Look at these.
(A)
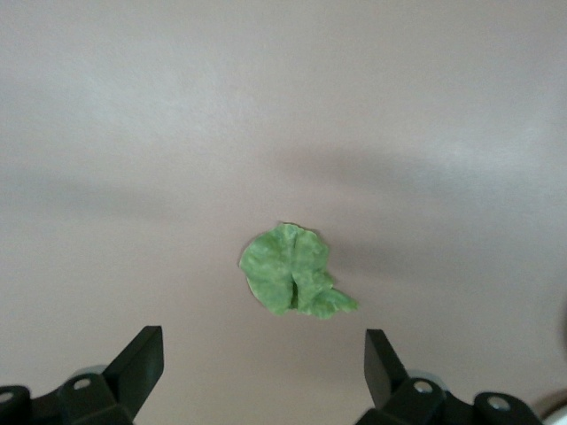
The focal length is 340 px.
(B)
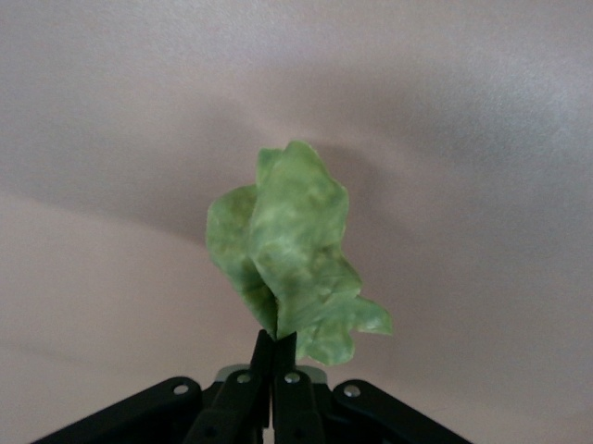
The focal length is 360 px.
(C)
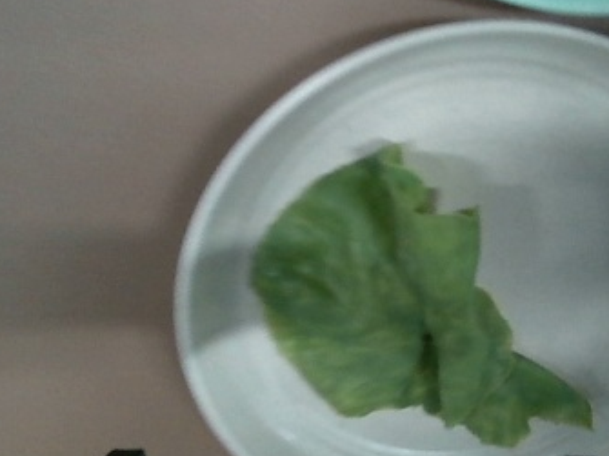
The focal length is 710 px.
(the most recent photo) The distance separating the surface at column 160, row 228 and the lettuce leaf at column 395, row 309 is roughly 8.3cm.
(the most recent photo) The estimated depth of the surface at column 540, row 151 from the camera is 22.7cm.
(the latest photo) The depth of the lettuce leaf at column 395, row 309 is 23.4cm.
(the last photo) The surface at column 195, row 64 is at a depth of 22.2cm.
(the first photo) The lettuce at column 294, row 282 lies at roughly 38.9cm from the camera.
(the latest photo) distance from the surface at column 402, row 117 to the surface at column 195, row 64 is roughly 6.6cm
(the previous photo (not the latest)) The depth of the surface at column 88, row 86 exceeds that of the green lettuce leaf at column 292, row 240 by 7.8cm.
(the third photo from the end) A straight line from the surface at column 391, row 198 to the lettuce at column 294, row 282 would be 14.2cm long.
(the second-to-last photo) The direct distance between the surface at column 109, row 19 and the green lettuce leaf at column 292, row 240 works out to 16.5cm.
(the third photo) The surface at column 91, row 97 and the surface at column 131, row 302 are 7.3cm apart.
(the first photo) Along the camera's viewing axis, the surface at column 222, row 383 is 42.4cm out.
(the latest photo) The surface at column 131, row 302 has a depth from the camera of 25.7cm.
